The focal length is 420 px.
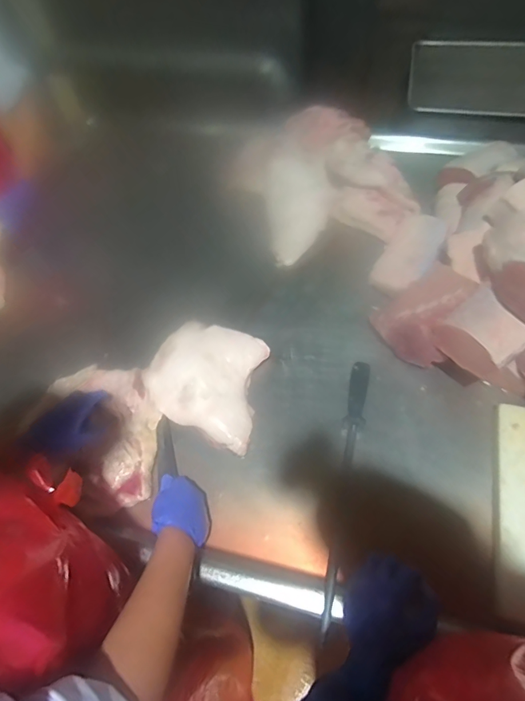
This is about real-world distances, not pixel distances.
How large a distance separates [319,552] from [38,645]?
0.385m

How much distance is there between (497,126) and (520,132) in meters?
0.077

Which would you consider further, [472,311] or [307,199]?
[307,199]

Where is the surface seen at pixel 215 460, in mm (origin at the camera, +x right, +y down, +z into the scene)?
(-76, 177, 676)

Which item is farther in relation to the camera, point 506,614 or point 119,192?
point 119,192

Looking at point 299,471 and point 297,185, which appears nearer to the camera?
point 299,471

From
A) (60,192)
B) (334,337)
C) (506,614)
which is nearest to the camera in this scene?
(506,614)

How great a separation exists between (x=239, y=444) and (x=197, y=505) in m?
0.119

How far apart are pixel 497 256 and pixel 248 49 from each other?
163.8 centimetres

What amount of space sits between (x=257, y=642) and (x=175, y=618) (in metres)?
0.946

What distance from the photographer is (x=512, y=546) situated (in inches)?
22.42

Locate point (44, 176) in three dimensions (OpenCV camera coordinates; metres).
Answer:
(-0.517, -0.413, 0.999)

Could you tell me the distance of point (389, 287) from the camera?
2.743ft

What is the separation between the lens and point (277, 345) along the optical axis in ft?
2.601

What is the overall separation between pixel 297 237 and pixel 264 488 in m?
0.524

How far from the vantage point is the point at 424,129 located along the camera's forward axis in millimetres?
1631

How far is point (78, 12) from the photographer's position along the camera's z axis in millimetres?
1851

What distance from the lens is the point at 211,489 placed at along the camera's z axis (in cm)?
65.4

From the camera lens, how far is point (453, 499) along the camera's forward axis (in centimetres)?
61.7

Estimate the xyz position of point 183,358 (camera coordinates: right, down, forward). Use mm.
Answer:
(-133, 14, 710)

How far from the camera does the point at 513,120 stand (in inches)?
56.93

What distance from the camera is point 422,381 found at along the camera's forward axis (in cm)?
73.0

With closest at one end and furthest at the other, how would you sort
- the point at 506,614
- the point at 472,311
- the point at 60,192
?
the point at 506,614 → the point at 472,311 → the point at 60,192
